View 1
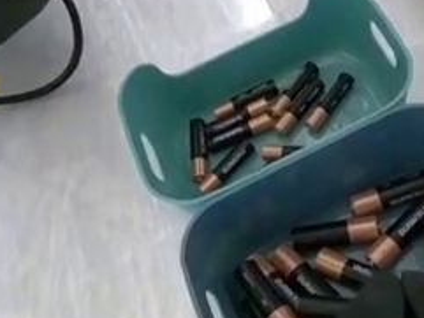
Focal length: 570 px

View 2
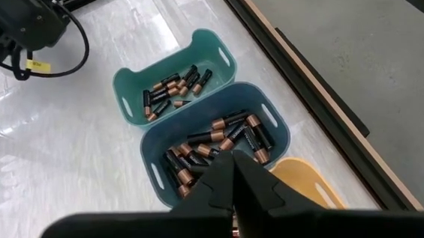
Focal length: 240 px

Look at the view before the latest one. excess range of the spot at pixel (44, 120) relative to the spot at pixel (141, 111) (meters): 0.090
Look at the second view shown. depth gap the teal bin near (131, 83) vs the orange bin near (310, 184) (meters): 0.093
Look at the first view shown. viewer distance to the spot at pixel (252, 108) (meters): 0.369
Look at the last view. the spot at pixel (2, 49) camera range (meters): 0.360
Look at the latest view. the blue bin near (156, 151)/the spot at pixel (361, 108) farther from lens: spot at pixel (361, 108)
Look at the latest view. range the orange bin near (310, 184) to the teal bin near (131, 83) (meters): 0.268
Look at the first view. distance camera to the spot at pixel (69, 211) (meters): 0.397
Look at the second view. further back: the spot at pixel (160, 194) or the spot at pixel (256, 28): spot at pixel (256, 28)
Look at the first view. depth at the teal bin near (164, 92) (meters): 0.367
